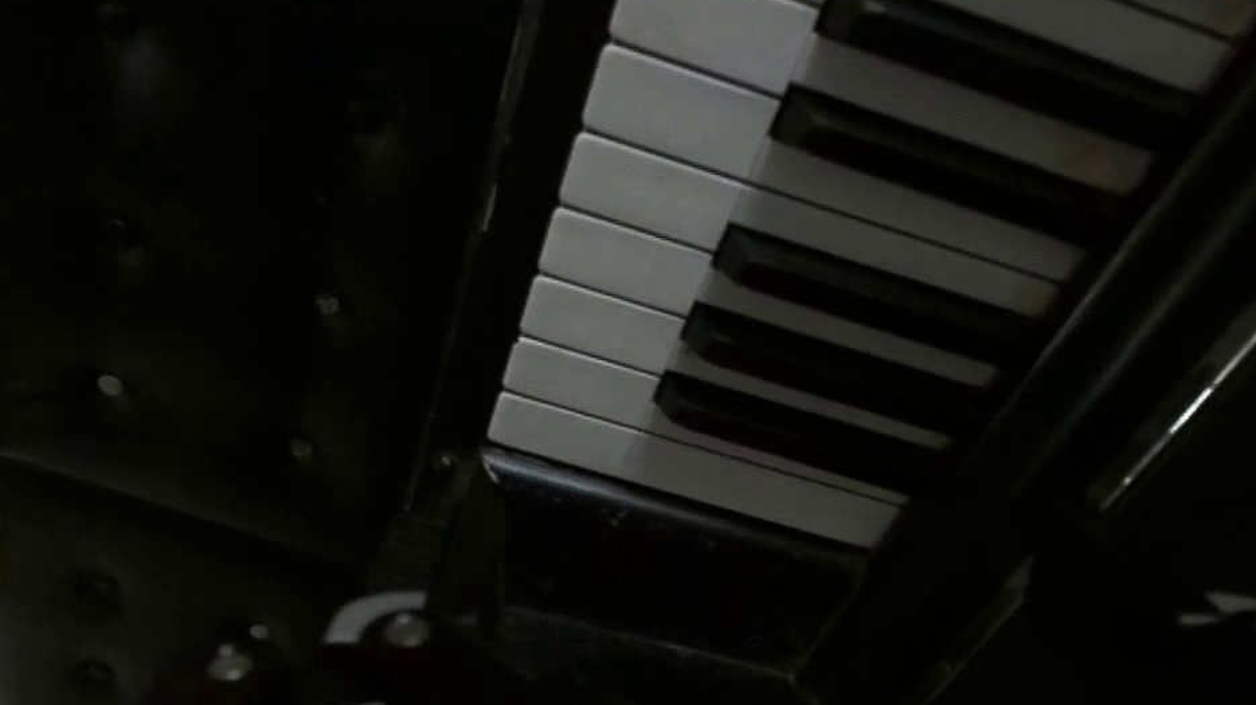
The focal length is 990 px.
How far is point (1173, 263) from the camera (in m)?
0.249
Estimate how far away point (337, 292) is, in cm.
64.0
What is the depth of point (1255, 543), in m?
0.253
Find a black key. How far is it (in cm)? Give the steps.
Position in the image: (888, 22)
Endpoints: (826, 0), (1186, 127)
Apparent size = sqrt((1186 - 826)**2 + (127 - 0)**2) = 382 px
True size ~ 9.6 cm
Distance = focal length * true size / apparent size = 990 * 9.6 / 382 = 24.9 cm
